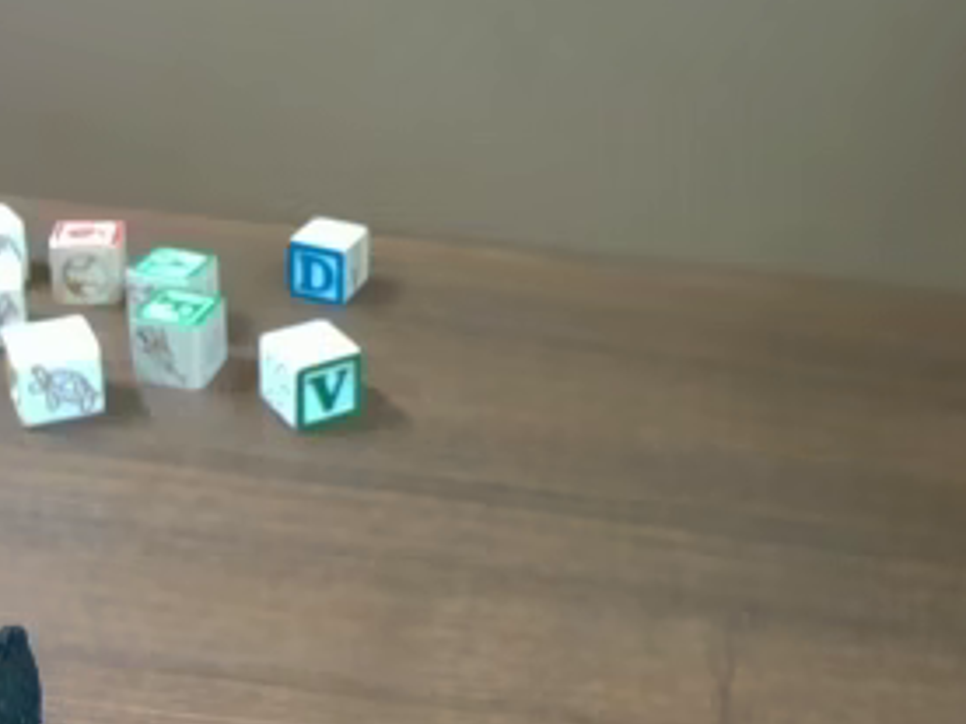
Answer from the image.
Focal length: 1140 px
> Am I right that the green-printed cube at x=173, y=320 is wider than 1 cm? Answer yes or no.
Yes
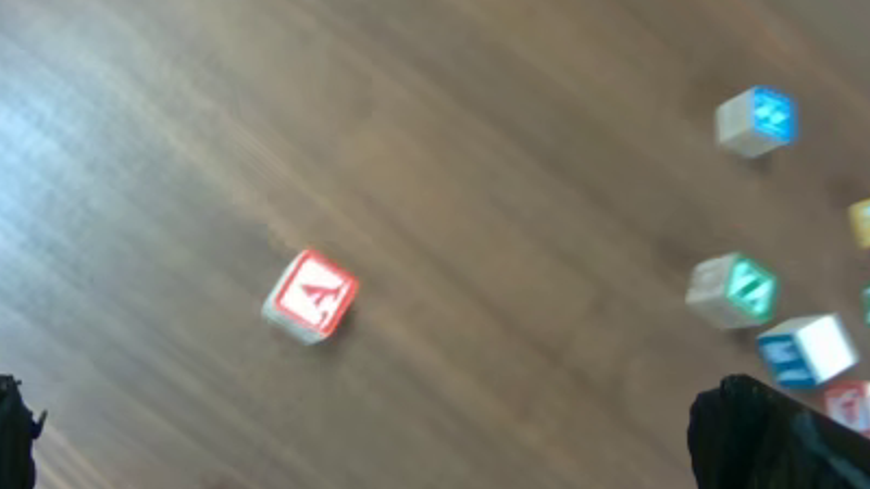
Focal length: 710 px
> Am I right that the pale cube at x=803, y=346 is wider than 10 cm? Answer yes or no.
No
